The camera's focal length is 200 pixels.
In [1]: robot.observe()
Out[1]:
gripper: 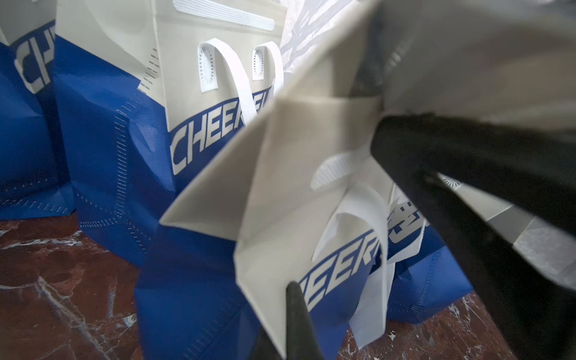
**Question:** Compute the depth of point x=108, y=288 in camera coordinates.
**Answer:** 8.0 inches, roughly.

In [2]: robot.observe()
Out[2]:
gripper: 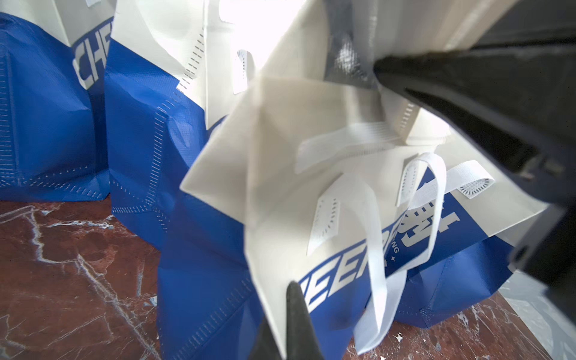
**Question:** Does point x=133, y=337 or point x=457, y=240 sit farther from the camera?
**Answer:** Point x=457, y=240 lies farther out.

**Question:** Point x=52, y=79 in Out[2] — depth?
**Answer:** It's 6.4 inches away.

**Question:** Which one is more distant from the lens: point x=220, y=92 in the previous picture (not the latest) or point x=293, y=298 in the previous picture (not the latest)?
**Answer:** That would be point x=220, y=92 in the previous picture (not the latest).

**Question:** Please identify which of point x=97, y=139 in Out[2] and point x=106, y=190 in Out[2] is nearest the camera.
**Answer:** Point x=97, y=139 in Out[2] is the nearer one.

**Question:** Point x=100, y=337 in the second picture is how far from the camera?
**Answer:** About 6.9 inches.

